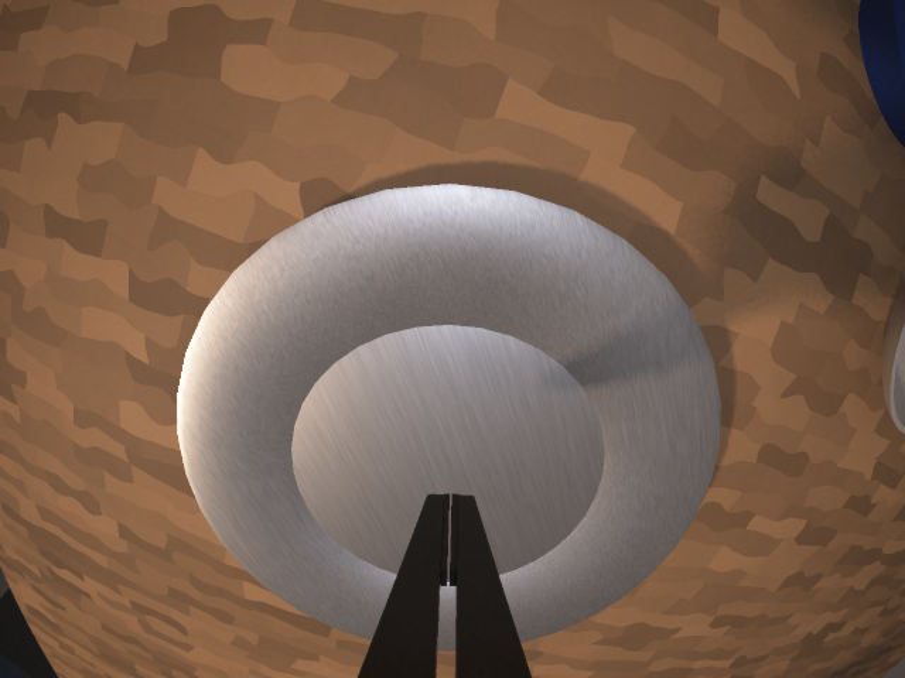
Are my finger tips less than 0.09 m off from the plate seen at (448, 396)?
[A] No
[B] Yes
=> [B] Yes
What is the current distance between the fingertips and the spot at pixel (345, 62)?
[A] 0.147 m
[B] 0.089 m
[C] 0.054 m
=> [A] 0.147 m
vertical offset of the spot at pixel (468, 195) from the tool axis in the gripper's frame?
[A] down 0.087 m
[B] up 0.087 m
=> [B] up 0.087 m
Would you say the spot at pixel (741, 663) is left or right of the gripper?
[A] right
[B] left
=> [A] right
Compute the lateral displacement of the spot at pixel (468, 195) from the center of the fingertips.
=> Right 0.005 m
